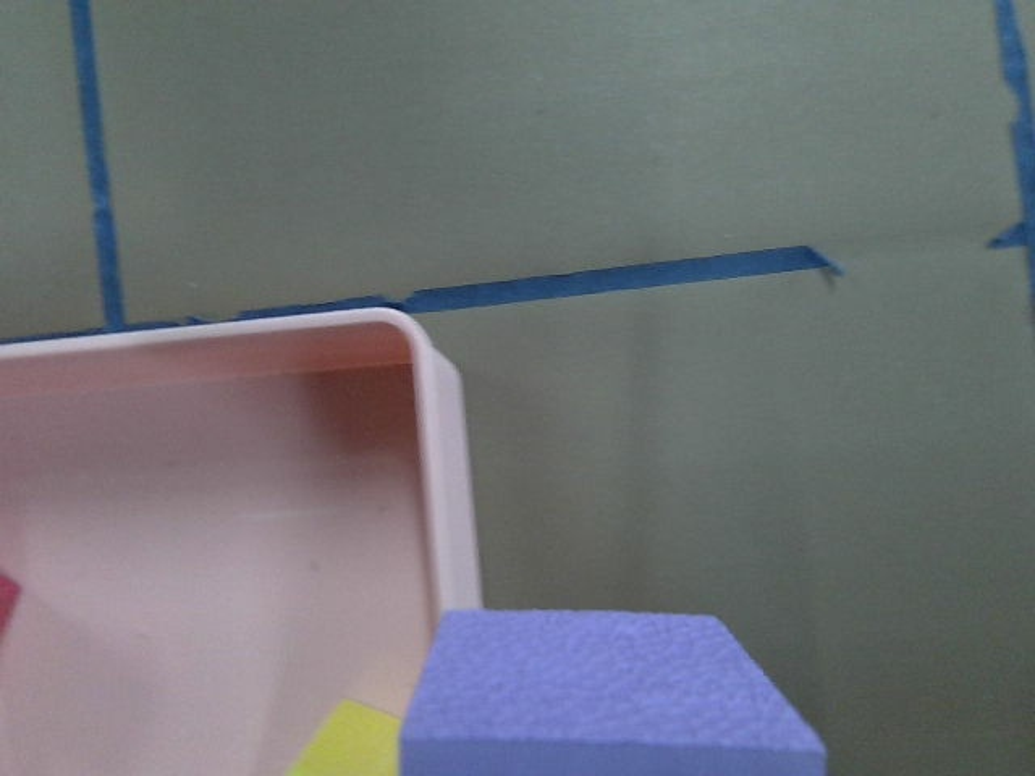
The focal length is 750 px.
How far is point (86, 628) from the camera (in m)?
0.339
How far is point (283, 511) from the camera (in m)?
0.330
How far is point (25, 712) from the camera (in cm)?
34.1
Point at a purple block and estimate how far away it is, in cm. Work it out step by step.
Position in the image: (526, 694)
Edges: (416, 693), (778, 693)
Apparent size = 778 - 416 = 362 px
Actual size: about 4.7 cm
Depth = focal length * actual size / apparent size = 750 * 4.7 / 362 = 9.7 cm
